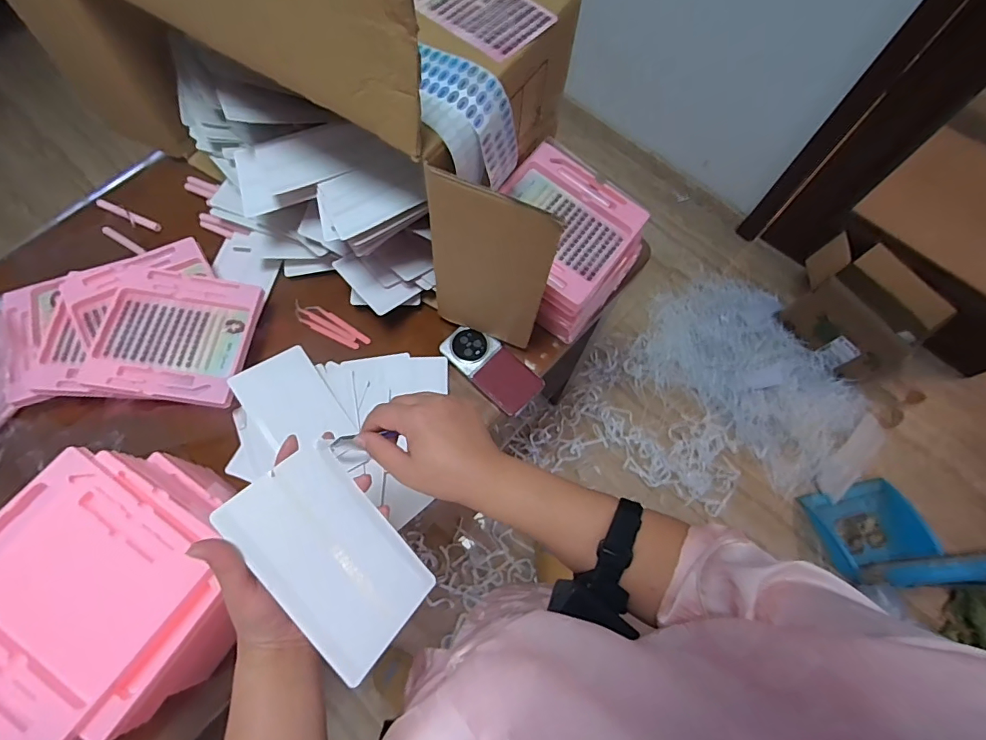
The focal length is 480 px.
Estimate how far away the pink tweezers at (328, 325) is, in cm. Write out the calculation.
Edges: (295, 307), (369, 344)
Physical size across the line of sight ≈ 13.3 cm
Size in the image = √((369 − 295)² + (344 − 307)²) = 83 px
Distance = focal length × physical size / size in the image = 480 × 13.3 / 83 = 76.9 cm
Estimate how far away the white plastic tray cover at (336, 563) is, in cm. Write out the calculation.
Edges: (255, 481), (391, 643)
Physical size across the line of sight ≈ 18.2 cm
Size in the image = √((391 − 255)² + (643 − 481)²) = 212 px
Distance = focal length × physical size / size in the image = 480 × 18.2 / 212 = 41.2 cm
